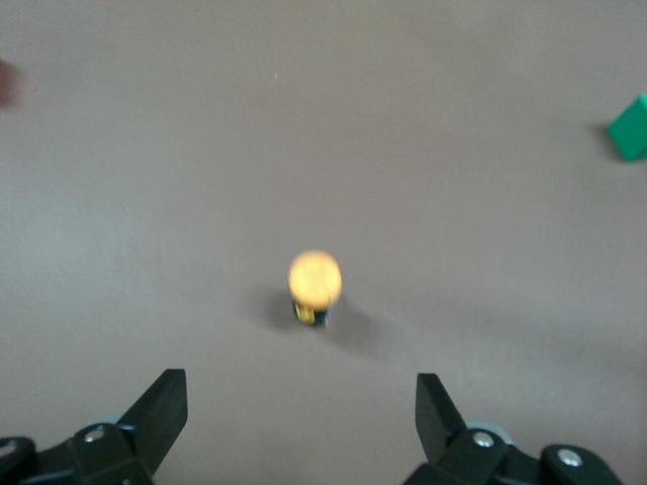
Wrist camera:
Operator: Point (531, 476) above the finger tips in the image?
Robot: no
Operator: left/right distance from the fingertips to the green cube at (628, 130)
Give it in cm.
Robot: right: 32.2 cm
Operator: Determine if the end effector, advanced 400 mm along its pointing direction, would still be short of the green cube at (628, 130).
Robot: no
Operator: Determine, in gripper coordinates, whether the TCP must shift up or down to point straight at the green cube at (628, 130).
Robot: up
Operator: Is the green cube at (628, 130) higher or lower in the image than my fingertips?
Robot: higher
